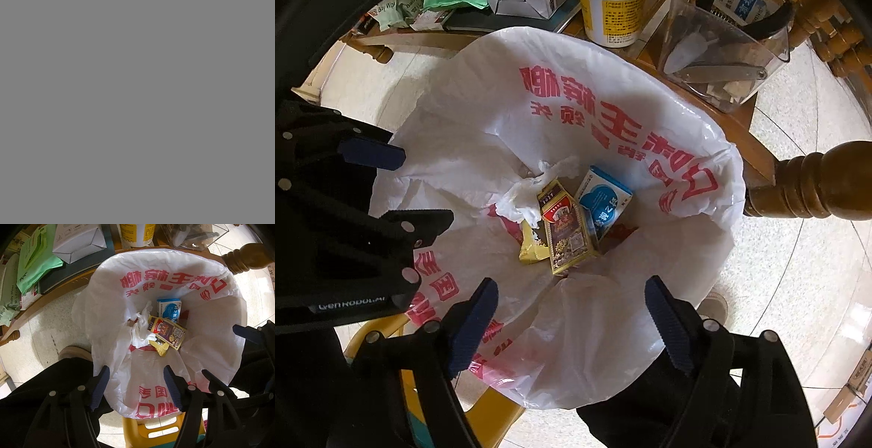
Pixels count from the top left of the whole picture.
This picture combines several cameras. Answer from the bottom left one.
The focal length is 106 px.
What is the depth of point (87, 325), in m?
0.097
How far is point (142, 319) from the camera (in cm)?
25.3
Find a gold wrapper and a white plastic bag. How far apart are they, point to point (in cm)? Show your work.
Gold wrapper: at (160, 349), depth ~ 26.6 cm
White plastic bag: at (214, 355), depth ~ 16.4 cm
Offset in the image plane ~ 9.1 cm
Depth offset = 26.6 - 16.4 = 10.2 cm
Straight-line distance = sqrt(offset in the image plane**2 + depth offset**2) = sqrt(9.1**2 + 10.2**2) = 13.7 cm
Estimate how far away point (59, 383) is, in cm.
14.1
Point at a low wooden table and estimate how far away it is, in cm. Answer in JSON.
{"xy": [57, 292], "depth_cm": 14.5}
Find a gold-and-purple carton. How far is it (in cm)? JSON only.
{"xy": [169, 331], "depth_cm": 25.1}
